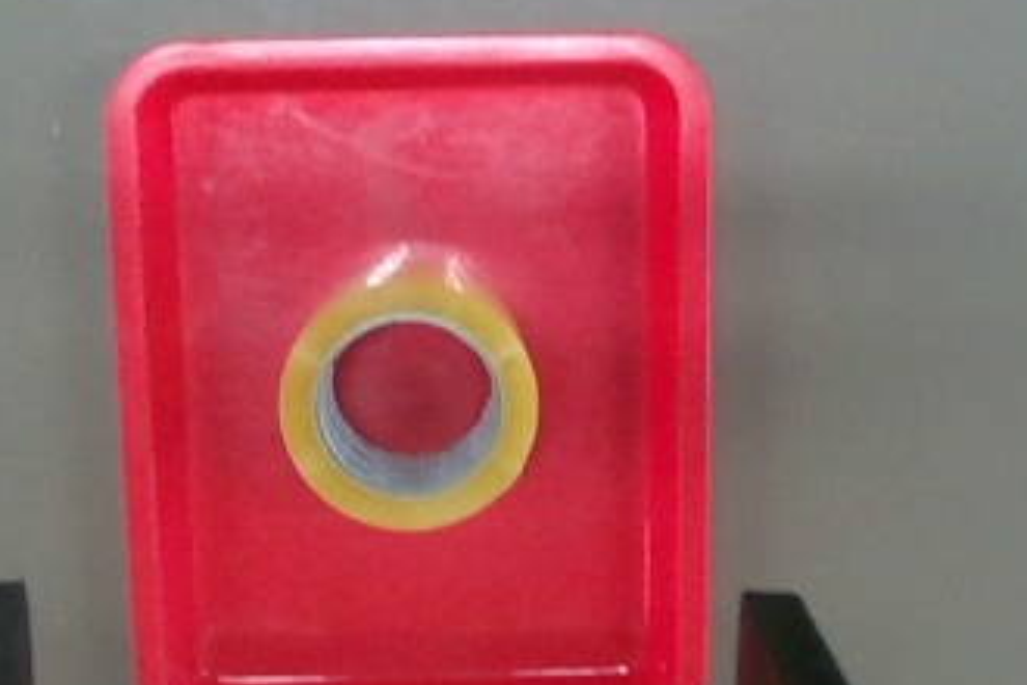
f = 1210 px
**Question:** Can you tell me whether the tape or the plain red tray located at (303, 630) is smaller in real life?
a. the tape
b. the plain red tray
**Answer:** a. the tape

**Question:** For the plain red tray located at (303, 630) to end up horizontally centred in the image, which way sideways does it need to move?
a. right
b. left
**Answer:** a. right

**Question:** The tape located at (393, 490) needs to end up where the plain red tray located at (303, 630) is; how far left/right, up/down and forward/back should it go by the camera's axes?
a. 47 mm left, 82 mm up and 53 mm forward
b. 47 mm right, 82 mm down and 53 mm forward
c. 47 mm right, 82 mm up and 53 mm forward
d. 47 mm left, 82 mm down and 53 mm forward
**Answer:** d. 47 mm left, 82 mm down and 53 mm forward

